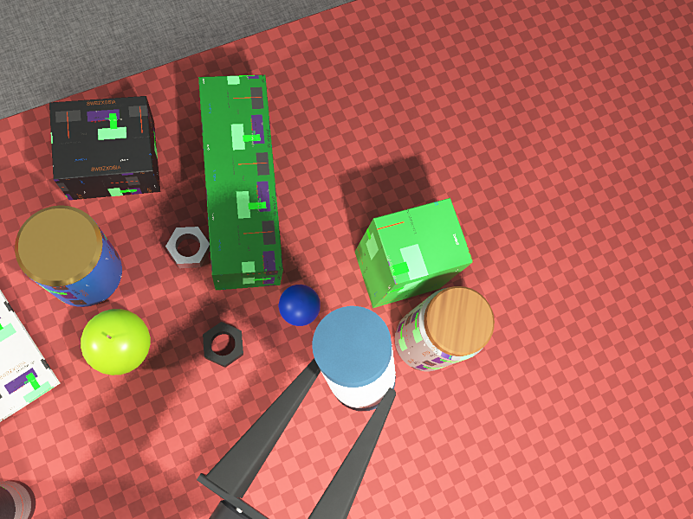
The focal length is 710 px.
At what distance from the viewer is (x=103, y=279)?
26.41 inches

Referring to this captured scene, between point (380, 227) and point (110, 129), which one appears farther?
point (110, 129)

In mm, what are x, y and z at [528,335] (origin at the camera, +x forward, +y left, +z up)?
(776, -198, -82)

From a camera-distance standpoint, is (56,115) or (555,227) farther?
(555,227)

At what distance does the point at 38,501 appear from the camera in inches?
26.50

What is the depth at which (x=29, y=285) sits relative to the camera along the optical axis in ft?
2.36

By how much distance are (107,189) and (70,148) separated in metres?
0.06

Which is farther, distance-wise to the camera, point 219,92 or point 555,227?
point 555,227

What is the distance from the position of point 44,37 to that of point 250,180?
1046 millimetres

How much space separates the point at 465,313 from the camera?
628mm

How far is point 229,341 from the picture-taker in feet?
2.40

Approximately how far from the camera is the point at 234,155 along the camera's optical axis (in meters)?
0.70

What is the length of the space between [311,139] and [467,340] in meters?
0.31

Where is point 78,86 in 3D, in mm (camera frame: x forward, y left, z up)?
(1487, 559, 360)

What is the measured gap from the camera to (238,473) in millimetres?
497

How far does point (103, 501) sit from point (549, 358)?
0.48m

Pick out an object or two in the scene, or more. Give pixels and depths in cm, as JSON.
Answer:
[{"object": "box", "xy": [411, 252], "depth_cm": 65.0}, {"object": "nut", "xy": [184, 235], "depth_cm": 73.8}, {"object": "can", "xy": [68, 256], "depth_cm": 62.3}]

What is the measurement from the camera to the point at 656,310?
2.632 ft
